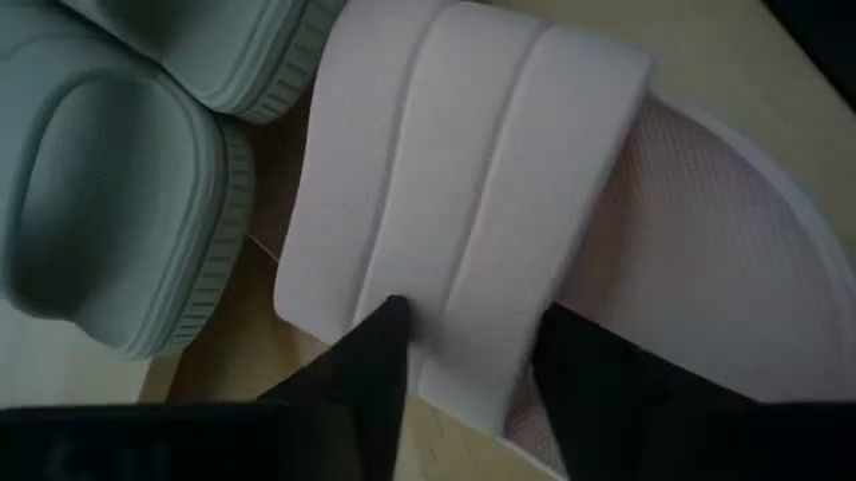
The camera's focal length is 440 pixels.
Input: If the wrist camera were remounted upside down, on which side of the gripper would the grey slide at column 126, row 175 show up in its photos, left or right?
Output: right
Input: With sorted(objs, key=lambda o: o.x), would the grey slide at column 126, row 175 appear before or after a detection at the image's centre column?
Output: before
